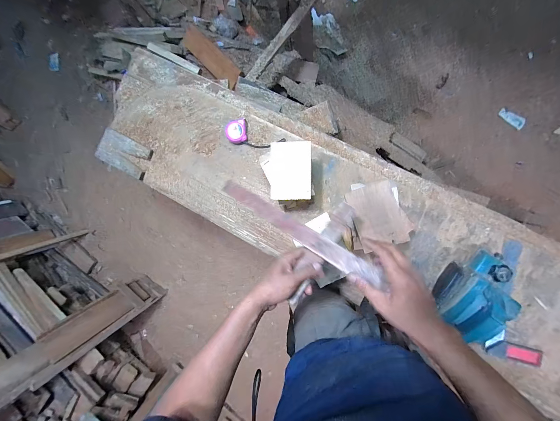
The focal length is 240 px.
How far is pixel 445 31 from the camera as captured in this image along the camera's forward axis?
1451 millimetres

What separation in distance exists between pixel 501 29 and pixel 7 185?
3402mm

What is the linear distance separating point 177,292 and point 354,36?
77.40 inches

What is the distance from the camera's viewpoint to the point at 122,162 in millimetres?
852

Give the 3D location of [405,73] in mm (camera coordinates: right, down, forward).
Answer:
(769, -837, 1473)

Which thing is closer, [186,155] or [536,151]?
[186,155]

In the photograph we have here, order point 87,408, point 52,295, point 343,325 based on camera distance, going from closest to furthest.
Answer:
point 343,325
point 87,408
point 52,295

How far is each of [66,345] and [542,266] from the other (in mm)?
1754

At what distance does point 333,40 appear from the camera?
60.95 inches

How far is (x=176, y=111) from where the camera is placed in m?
0.838

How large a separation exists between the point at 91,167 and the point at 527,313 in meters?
2.172

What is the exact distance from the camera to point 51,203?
1640 millimetres

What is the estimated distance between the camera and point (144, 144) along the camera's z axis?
0.847 meters

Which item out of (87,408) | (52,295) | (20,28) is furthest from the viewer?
(20,28)

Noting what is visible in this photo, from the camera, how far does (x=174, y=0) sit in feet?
4.967

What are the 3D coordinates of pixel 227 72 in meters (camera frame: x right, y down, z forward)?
(-0.264, -0.691, 1.201)

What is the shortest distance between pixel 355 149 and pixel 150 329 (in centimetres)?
158.5

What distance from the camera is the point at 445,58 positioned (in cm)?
144.9

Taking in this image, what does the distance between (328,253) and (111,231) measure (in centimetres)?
166.2

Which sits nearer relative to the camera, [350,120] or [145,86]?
[145,86]

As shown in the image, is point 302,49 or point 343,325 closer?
point 343,325

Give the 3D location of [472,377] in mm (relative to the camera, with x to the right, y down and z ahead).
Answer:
(237, 206, 297)

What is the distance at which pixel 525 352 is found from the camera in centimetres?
62.3
